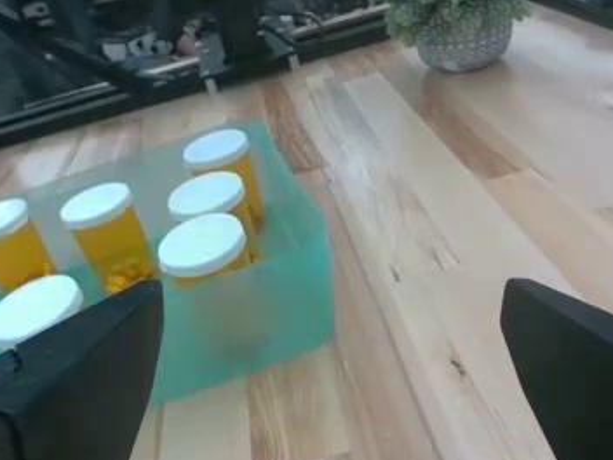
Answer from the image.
Q: Please give distance of point x=32, y=117 from point x=108, y=72. (in mm) No need to be exact.
A: Roughly 124 millimeters.
Q: How far into the scene is point x=378, y=408, counting from the camera in mm? No need to be exact.
A: Approximately 261 millimeters.
Q: Find how much deeper point x=6, y=35 is than point x=390, y=432 in this image. (in mm) No need to be exact.
A: It's 454 millimeters farther away.
Q: How much is the distance from point x=390, y=432 to point x=107, y=206 in mm? No need to be exact.
A: I get 204 millimeters.
Q: If I'm looking through this camera, how far away is point x=277, y=16 in mm? No need to be exact.
A: That's 733 millimeters.
Q: Estimate how far from the lens point x=108, y=72 is. (in mm) No need to be exact.
A: That's 695 millimeters.
